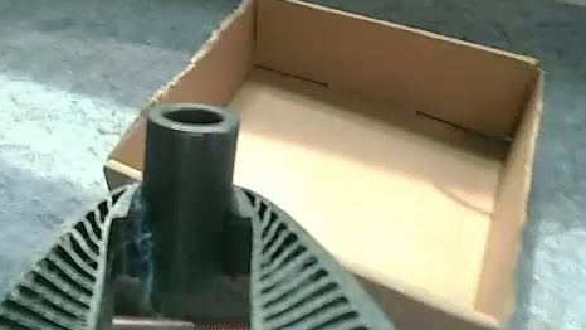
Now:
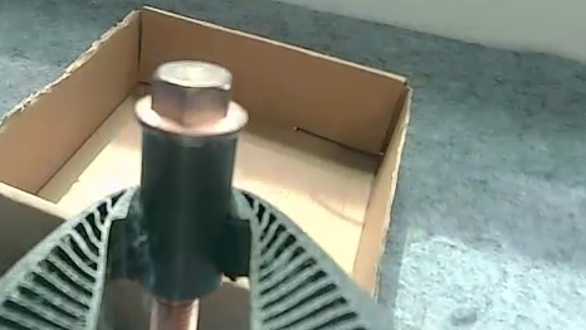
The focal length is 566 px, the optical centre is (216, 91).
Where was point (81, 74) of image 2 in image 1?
[204, 64]
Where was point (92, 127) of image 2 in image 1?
hidden
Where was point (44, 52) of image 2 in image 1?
[163, 37]
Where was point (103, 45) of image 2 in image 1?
[223, 35]
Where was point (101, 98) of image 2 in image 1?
[222, 86]
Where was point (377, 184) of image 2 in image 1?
[507, 172]
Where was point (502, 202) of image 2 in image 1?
out of view
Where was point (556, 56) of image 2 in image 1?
out of view
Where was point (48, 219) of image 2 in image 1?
hidden
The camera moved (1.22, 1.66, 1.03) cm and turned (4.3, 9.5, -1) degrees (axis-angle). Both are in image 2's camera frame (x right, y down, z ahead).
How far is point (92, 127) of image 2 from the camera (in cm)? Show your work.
Match in image 1: hidden, so can't triangulate
Depth ≈ 30.6 cm
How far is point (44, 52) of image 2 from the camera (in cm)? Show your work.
Match in image 1: (163, 37)
Lens distortion: small
With the camera's turn undone = (163, 37) rotated by (-4.3, -9.5, 1) degrees = (67, 77)
Shift in y = 77 - 52 = 25 px
Pixels from centre = 77 - 91 = -14 px
Depth = (focal length * move down - pixels from centre * move ahead) / shift = (566 * 1.66 - (-14) * 1.03) / 25 = (939.56 - (-14.42)) / 25 = 953.98 / 25 = 38.2 cm
